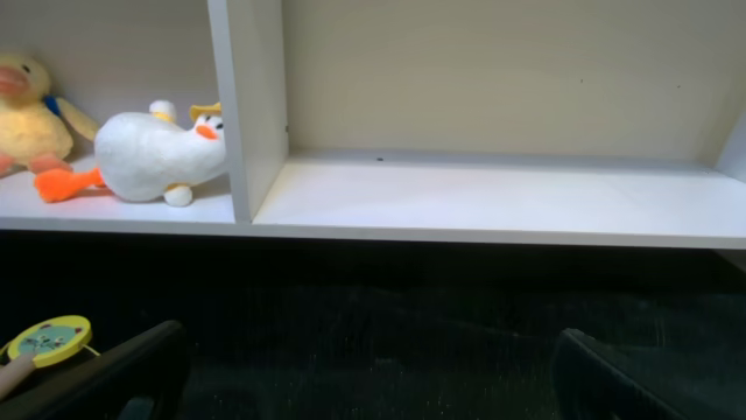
At what distance from the camera does the yellow duck plush appear in inches? No need to be exact. Reply in plain English.
Answer:
Seen from the camera, the yellow duck plush lies at a depth of 15 inches.
Could you work out how far sideways the hand must move to line up with the yellow duck plush in inches? No need to be exact. Reply in plain English.
Answer:
The TCP must translate sideways to align with the yellow duck plush, by 13 inches to the left.
